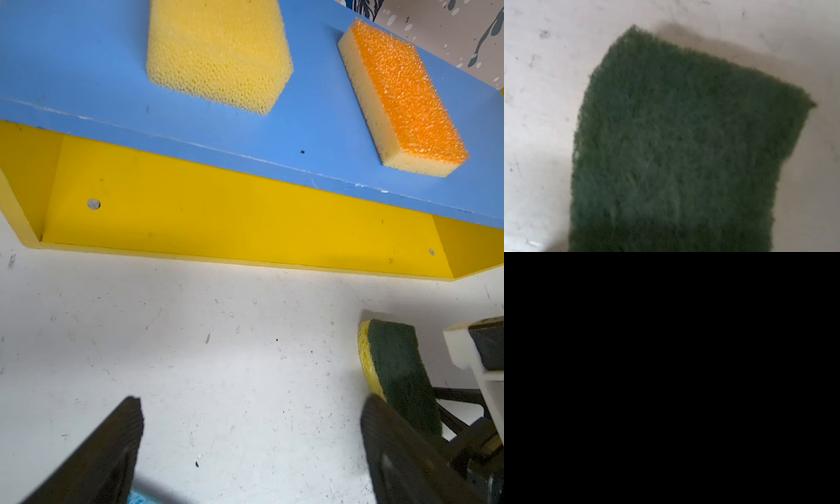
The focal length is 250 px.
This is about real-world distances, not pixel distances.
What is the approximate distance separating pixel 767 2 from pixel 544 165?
0.11 m

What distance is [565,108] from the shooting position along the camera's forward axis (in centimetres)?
9.6

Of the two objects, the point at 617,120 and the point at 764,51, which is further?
the point at 764,51

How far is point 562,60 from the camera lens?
9.7 cm

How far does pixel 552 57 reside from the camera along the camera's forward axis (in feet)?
0.32

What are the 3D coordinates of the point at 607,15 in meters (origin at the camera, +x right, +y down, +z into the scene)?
(-0.027, -0.041, 0.101)

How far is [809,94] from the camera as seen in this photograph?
0.350 ft

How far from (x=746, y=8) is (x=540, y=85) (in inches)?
3.47

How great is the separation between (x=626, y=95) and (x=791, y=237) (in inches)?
3.27

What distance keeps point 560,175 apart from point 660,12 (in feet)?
0.24

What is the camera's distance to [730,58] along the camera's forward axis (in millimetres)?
105

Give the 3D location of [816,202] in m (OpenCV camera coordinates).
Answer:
(0.057, 0.029, 0.105)

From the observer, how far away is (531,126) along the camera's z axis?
0.308 ft

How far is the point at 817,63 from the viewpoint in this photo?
4.30 inches

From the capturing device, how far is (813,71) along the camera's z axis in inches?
4.28

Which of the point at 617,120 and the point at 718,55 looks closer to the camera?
the point at 617,120

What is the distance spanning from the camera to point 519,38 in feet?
0.32

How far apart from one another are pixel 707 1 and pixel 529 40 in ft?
0.24

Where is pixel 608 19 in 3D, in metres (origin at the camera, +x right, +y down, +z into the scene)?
(-0.026, -0.040, 0.101)

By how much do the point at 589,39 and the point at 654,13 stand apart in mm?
28
